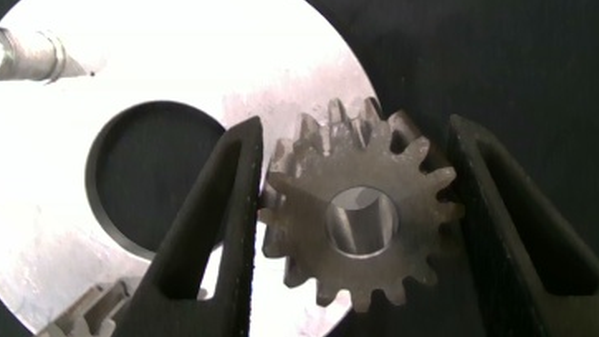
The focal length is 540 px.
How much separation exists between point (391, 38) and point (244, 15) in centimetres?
4.5

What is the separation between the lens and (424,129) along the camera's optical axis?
0.543ft

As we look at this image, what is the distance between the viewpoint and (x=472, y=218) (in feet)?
0.328

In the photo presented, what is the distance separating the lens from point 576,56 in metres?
0.159

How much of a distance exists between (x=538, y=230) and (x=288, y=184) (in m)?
0.045

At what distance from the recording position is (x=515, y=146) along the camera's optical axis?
16.5 centimetres

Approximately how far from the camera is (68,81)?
16.3cm

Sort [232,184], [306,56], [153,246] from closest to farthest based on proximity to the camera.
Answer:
[232,184] < [306,56] < [153,246]

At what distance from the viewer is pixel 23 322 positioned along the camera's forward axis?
17.7cm

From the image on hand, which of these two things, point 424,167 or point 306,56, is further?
point 306,56

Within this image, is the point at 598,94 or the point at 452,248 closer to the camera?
the point at 452,248

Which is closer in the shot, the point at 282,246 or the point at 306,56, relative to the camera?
the point at 282,246

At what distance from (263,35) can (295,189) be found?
68 mm

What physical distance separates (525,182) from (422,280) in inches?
1.11

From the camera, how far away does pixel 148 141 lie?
0.172m

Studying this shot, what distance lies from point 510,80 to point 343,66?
5.1 centimetres

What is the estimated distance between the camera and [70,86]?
0.163 meters

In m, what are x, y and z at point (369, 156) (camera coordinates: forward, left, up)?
(0.103, -0.013, 0.002)

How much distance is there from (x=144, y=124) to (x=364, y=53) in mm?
73

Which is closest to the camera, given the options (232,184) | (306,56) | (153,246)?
(232,184)

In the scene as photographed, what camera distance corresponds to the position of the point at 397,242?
4.16 inches

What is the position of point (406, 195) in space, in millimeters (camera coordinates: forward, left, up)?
(104, -21, -5)

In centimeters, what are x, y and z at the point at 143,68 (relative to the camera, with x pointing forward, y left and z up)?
(16.1, 4.7, 3.0)
